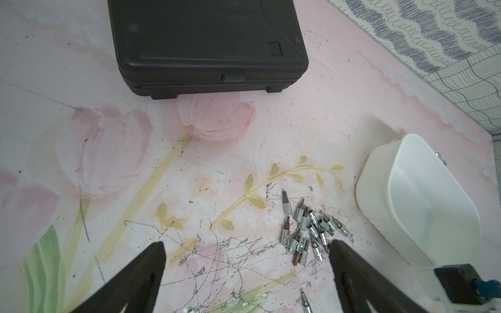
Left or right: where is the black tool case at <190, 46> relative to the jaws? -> left
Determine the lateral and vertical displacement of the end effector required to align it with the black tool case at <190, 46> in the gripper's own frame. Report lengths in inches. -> 2.3 inches to the left; 3.9 inches up
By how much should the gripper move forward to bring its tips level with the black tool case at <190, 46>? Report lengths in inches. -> 5.8 inches
